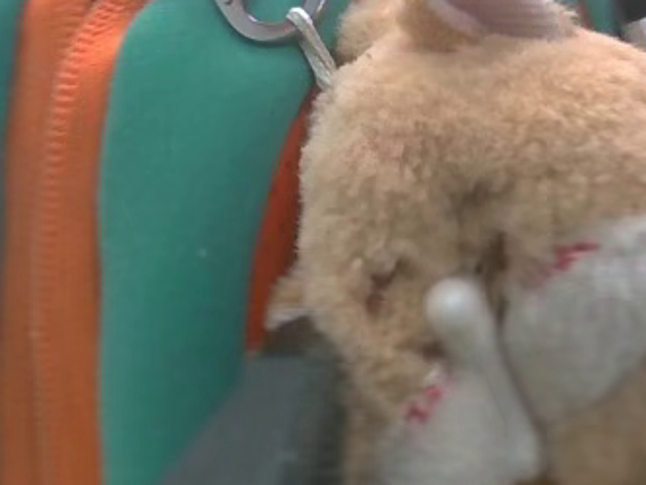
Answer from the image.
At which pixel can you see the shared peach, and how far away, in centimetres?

not in the image

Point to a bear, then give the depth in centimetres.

(x=522, y=229), 8.1 centimeters

